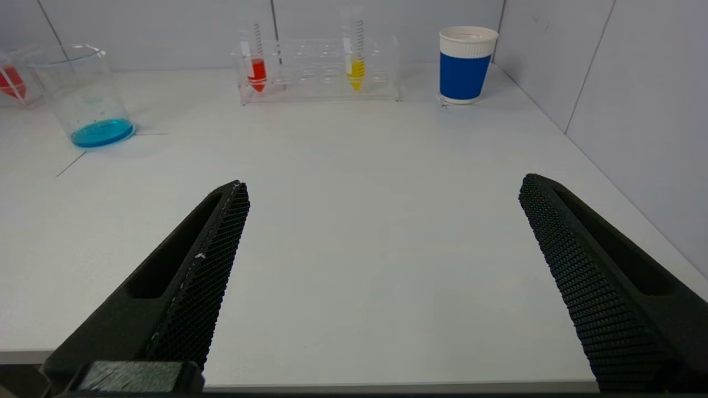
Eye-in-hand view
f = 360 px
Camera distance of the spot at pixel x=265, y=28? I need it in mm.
~638 mm
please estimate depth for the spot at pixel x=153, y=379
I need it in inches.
~2.3 in
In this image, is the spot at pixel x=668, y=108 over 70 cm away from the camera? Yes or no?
no
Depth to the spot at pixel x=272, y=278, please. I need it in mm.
~276 mm
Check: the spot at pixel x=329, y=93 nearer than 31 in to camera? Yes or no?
yes
